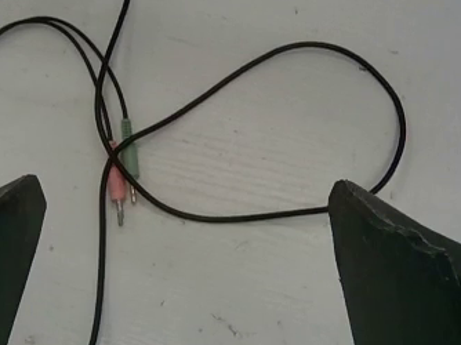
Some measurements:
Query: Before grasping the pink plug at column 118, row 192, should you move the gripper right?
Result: No.
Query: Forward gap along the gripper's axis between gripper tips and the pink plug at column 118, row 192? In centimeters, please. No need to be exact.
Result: 8 centimeters along the approach axis.
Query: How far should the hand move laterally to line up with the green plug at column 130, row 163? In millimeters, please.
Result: I'd say 36 millimeters to the left.
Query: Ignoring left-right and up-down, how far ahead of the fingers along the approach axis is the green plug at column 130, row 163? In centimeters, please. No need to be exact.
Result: Around 9 centimeters to go.
